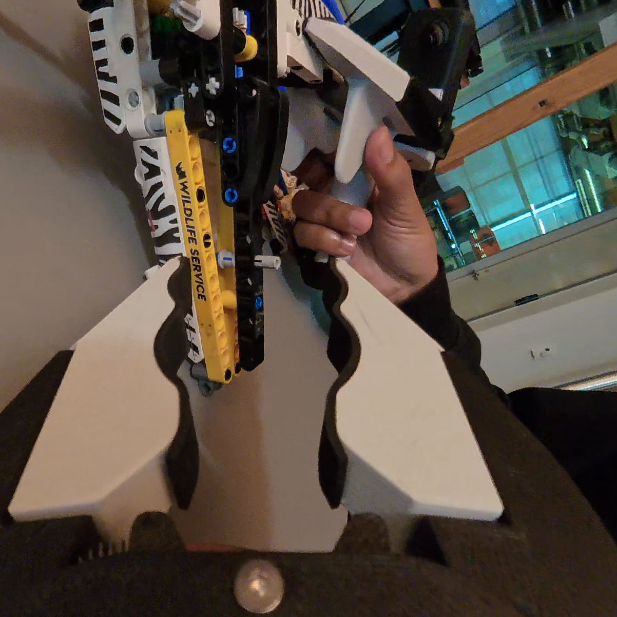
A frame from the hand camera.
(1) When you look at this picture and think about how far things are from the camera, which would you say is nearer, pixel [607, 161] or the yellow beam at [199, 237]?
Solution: the yellow beam at [199, 237]
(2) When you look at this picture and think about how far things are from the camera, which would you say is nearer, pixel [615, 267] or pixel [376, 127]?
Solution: pixel [376, 127]
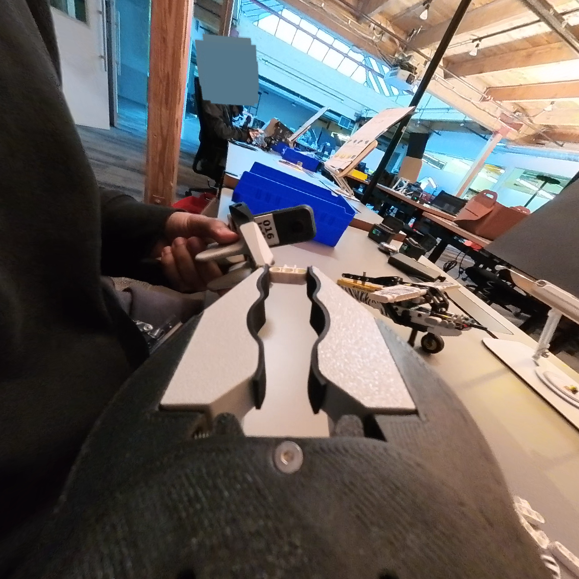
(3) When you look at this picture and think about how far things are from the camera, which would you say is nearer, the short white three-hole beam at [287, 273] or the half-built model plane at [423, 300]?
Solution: the short white three-hole beam
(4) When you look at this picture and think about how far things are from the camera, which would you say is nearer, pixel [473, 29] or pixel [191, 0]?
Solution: pixel [191, 0]
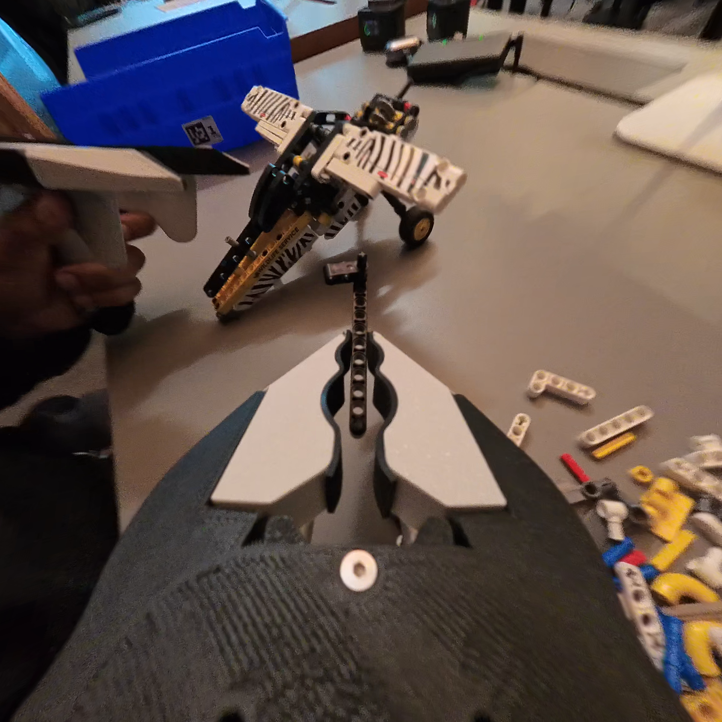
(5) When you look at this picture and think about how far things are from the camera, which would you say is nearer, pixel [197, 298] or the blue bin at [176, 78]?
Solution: pixel [197, 298]
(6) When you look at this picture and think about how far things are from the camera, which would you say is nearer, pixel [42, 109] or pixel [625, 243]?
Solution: pixel [625, 243]
